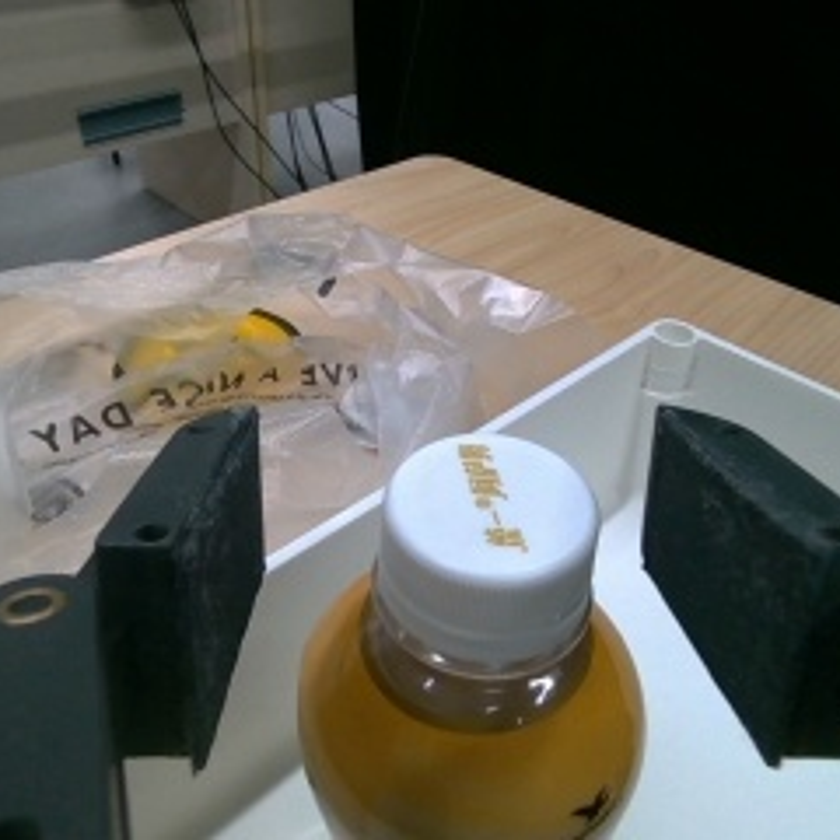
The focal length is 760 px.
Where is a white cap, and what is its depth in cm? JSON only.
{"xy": [491, 502], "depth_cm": 8.3}
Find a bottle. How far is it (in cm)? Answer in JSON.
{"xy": [470, 691], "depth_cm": 10.4}
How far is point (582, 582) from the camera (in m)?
0.08
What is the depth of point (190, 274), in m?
0.35
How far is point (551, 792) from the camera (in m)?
0.11
